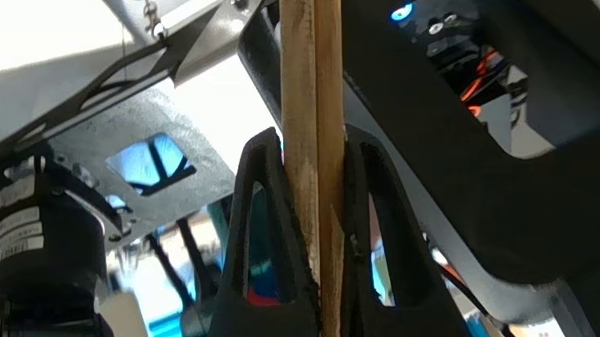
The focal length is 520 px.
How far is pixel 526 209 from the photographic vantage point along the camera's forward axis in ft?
0.747

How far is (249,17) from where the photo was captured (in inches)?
13.93

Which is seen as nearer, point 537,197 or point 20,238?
point 537,197

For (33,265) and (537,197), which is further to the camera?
(33,265)

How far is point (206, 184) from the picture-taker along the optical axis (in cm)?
43.3

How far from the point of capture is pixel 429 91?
275 millimetres

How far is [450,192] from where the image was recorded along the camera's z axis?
0.794ft

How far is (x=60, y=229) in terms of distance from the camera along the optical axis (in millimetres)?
360

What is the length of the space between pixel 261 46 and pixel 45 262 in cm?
20.7

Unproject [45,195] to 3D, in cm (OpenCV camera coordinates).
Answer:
(-18.5, 2.0, 36.7)

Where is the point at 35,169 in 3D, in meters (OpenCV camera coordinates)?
(-0.193, 0.001, 0.367)

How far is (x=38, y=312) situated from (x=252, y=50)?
228 millimetres

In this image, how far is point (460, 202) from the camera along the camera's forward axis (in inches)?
9.40

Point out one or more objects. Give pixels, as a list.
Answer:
- chopsticks (310, 76)

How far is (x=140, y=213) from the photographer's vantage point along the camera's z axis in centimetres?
43.7

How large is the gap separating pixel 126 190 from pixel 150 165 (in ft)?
0.108

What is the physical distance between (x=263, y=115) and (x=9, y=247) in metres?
0.201
